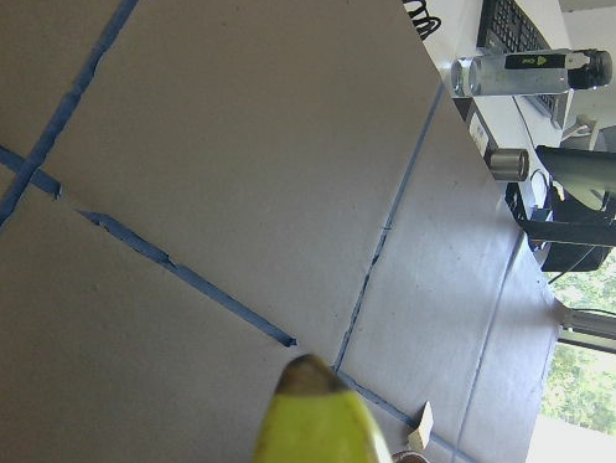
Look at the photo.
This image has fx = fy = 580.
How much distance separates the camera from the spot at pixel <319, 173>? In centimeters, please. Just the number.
56.7
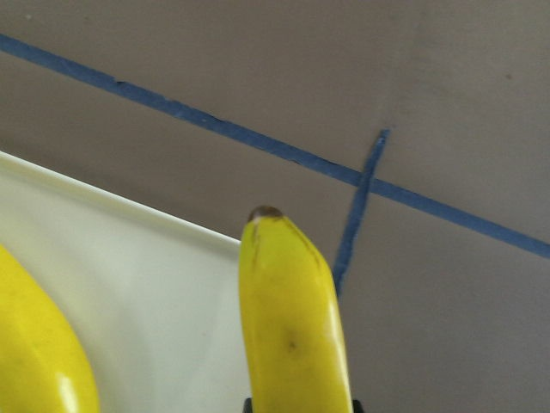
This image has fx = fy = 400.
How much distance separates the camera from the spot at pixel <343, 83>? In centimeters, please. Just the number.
26.5
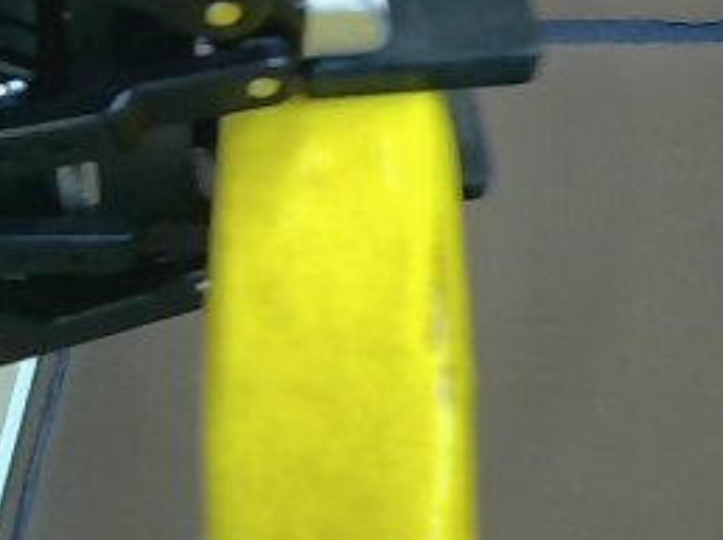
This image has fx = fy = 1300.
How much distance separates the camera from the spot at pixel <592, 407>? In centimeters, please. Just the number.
47.3
